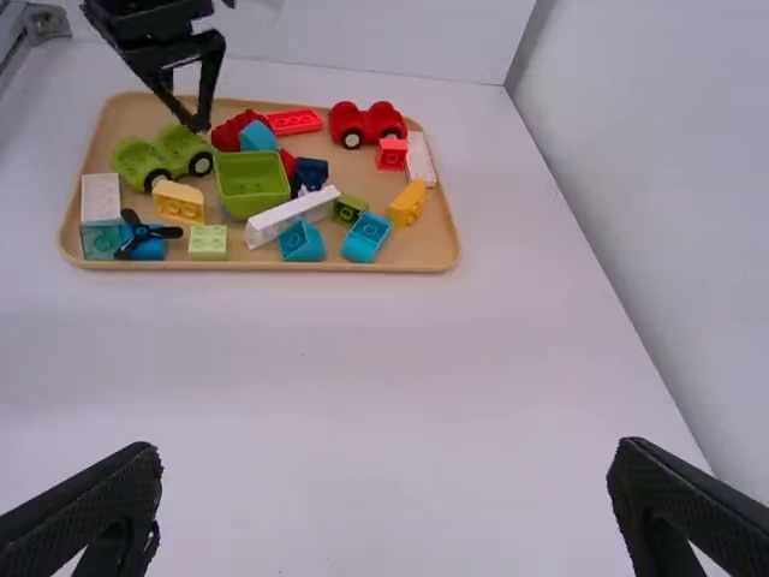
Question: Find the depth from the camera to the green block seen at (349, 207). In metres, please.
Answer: 0.482

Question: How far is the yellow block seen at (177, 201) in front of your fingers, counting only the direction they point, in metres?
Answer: 0.361

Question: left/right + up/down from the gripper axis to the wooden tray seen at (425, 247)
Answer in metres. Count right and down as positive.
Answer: [0.040, 0.102]

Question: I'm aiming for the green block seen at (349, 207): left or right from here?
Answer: left

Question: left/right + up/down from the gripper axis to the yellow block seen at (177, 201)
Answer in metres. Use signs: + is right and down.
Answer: [-0.197, 0.041]

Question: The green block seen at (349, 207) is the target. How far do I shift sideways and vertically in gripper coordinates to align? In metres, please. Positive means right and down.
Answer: [-0.040, 0.058]

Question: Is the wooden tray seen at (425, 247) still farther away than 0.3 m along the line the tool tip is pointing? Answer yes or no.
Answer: Yes.

